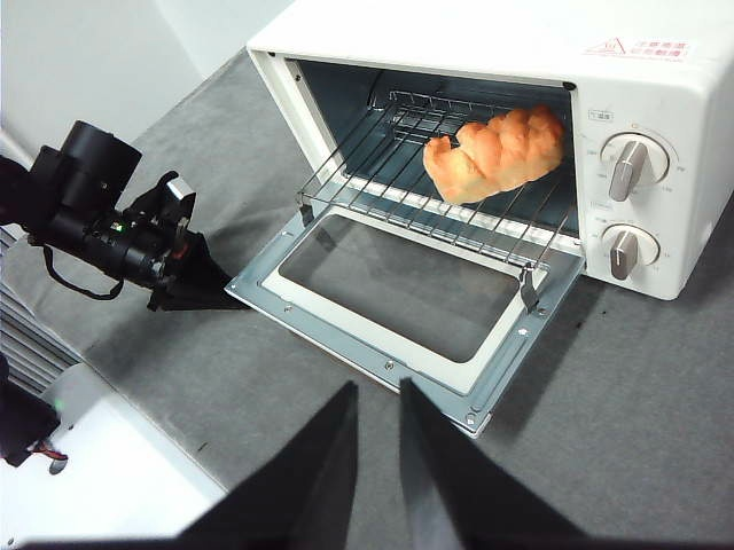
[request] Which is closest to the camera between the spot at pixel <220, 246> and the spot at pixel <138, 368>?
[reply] The spot at pixel <138, 368>.
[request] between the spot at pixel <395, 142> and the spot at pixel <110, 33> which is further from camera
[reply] The spot at pixel <110, 33>.
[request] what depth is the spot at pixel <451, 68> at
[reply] Around 32.7 cm.
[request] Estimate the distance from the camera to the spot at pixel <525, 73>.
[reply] Around 29.7 cm.
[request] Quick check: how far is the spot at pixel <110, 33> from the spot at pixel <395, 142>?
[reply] Around 103.4 cm.
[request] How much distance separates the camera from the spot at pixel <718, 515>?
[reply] Around 30.5 cm.
